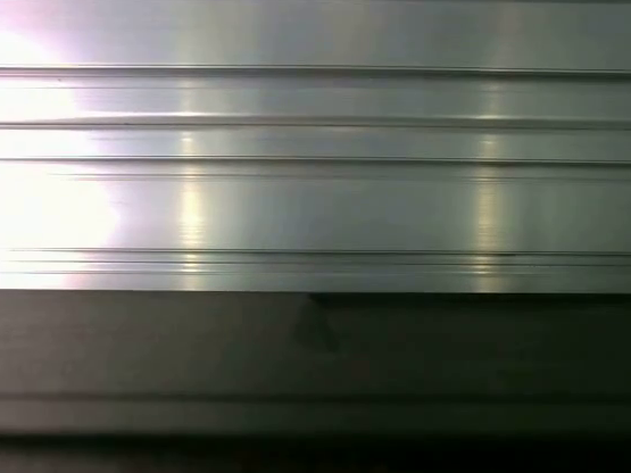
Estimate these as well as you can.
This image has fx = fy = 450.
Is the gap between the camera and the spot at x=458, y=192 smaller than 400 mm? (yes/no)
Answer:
Yes.
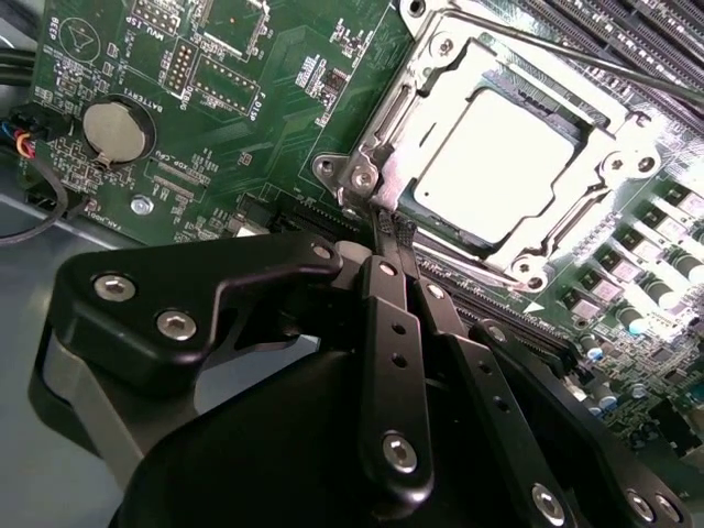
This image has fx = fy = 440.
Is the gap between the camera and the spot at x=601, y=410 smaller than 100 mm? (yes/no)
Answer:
No.
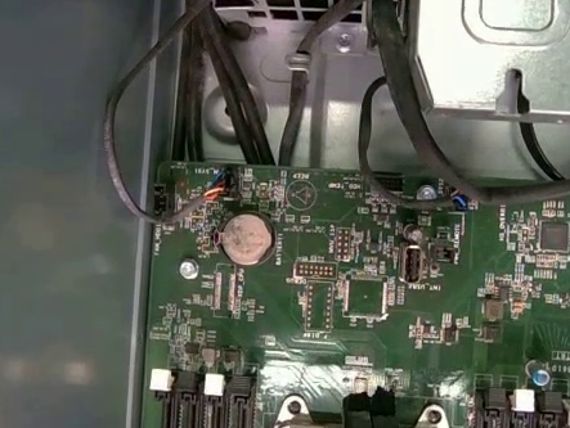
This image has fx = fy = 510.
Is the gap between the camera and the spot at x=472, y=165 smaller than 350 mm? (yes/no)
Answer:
Yes.
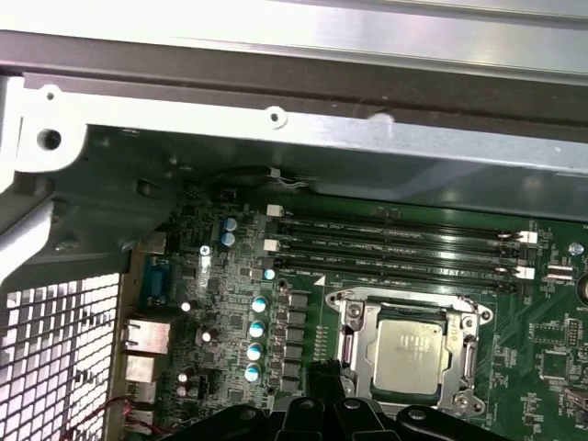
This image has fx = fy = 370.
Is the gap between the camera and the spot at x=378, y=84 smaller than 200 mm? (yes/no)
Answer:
Yes.
